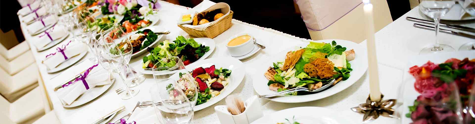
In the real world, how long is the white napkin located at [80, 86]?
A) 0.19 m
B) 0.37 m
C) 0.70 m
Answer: A)
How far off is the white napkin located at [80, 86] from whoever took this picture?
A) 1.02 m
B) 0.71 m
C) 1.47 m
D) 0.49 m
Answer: C)
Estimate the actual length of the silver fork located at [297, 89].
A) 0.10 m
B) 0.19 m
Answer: B)
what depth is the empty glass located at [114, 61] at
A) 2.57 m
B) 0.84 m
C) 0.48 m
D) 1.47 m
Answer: D)
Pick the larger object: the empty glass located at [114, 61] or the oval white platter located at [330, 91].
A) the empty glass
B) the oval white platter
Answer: B)
